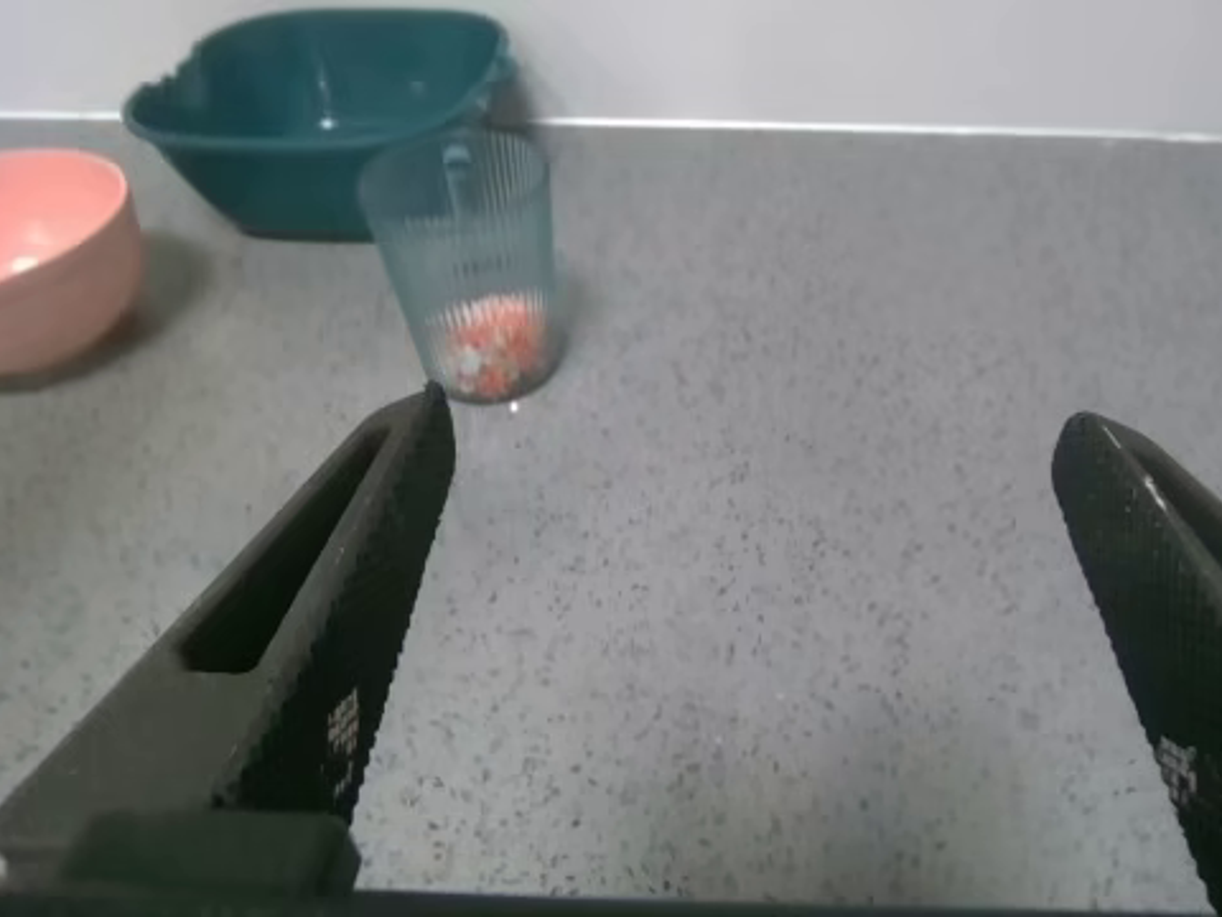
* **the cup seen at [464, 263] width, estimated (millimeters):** 73
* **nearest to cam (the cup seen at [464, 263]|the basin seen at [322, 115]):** cup
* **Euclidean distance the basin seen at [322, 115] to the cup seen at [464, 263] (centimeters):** 35
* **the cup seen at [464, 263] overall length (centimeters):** 13
